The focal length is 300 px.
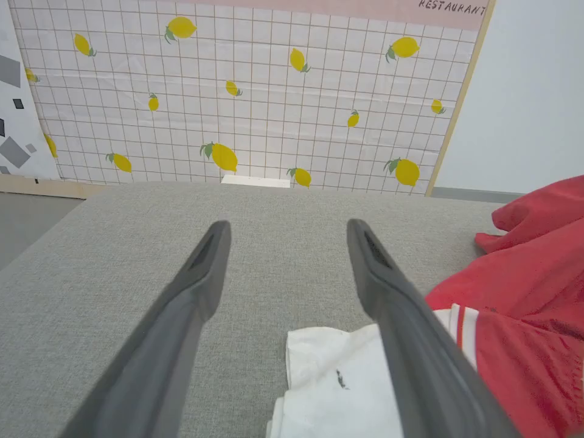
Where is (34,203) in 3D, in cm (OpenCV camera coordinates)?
(-92.7, -5.6, 99.8)

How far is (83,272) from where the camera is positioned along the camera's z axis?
0.888ft

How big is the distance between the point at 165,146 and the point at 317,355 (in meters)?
0.878

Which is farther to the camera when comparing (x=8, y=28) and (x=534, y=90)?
(x=534, y=90)

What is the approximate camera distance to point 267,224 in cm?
35.1

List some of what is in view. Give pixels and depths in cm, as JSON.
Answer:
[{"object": "lemon-print panel", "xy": [253, 92], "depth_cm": 82.5}]

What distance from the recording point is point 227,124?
0.876m

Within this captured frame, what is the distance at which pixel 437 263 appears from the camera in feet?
1.030

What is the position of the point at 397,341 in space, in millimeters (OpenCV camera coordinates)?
(24, 27, 68)

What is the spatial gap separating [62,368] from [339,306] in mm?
210

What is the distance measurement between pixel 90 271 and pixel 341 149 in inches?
30.93

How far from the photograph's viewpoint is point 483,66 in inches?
37.81

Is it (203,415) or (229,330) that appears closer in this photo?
(203,415)

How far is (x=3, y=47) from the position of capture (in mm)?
738

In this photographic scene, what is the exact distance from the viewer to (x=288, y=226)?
35.0 centimetres

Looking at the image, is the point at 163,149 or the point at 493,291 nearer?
the point at 493,291

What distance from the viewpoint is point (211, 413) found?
0.594 feet

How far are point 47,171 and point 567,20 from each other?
1.769 metres
